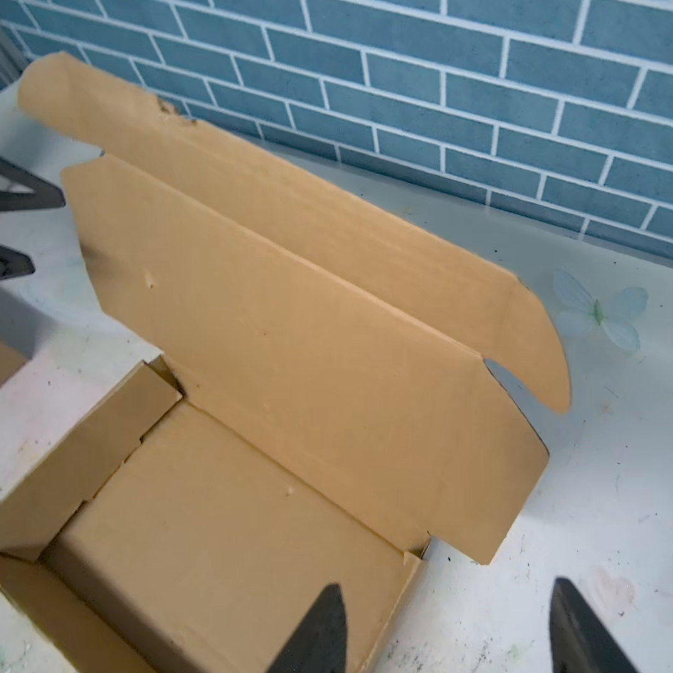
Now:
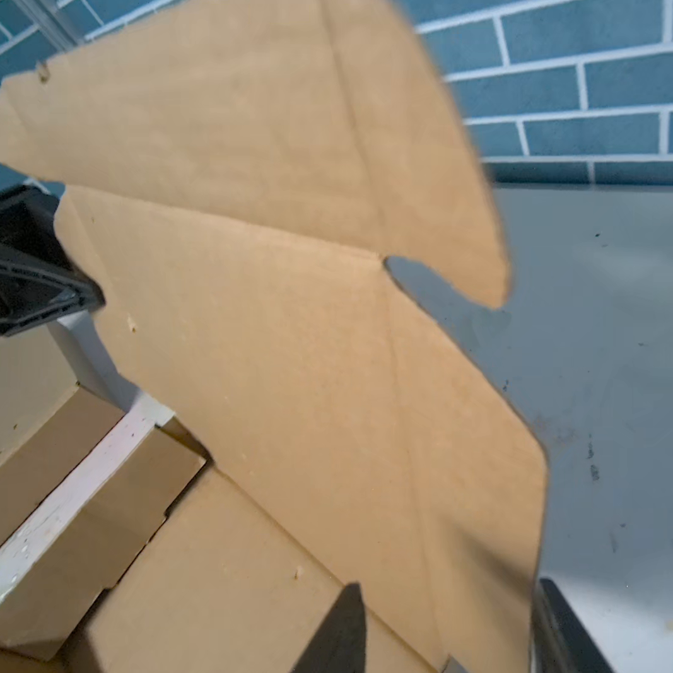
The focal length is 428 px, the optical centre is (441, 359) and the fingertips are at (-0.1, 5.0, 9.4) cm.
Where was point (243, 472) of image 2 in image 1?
[252, 413]
